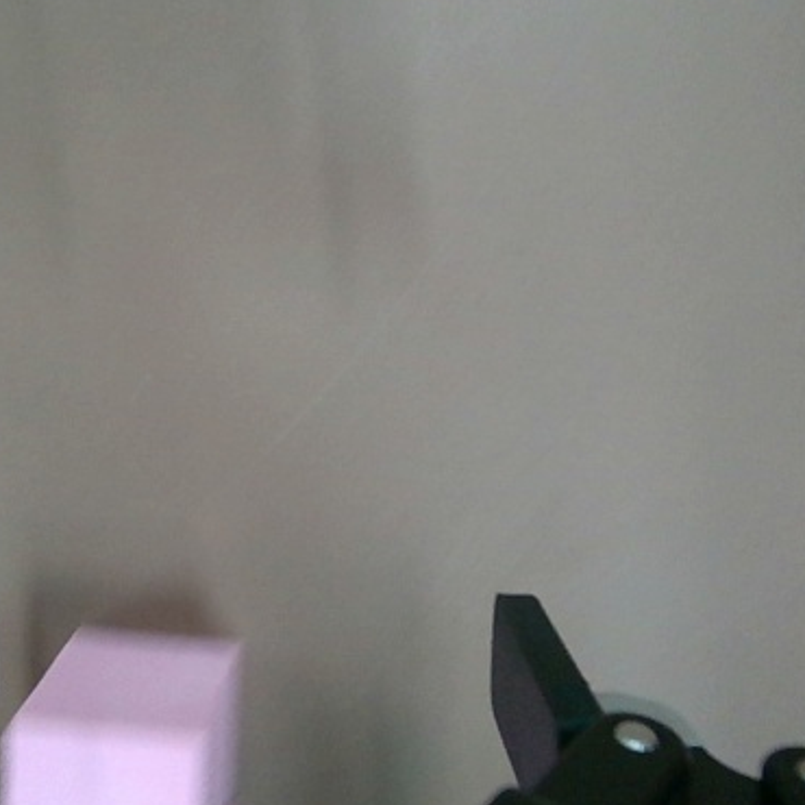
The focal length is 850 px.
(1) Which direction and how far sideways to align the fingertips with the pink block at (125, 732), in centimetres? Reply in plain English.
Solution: Roughly 4.3 centimeters left for the pink block at (125, 732).
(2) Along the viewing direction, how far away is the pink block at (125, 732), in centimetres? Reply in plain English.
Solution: Close to 26.0 centimeters.
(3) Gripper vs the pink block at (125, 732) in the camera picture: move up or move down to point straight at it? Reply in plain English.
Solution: I'd say down.
